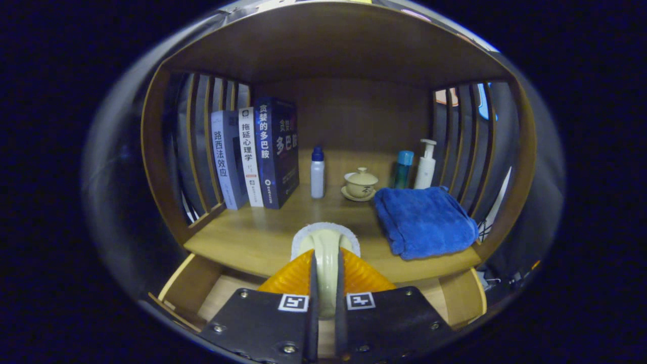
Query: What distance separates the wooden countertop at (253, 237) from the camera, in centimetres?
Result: approximately 26.1 centimetres
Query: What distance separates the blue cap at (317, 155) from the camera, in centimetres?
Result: approximately 37.6 centimetres
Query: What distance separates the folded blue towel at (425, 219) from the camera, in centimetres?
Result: approximately 22.7 centimetres
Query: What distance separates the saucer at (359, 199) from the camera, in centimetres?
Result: approximately 38.4 centimetres
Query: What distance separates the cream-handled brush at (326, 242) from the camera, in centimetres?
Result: approximately 14.2 centimetres
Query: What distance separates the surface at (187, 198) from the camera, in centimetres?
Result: approximately 52.1 centimetres
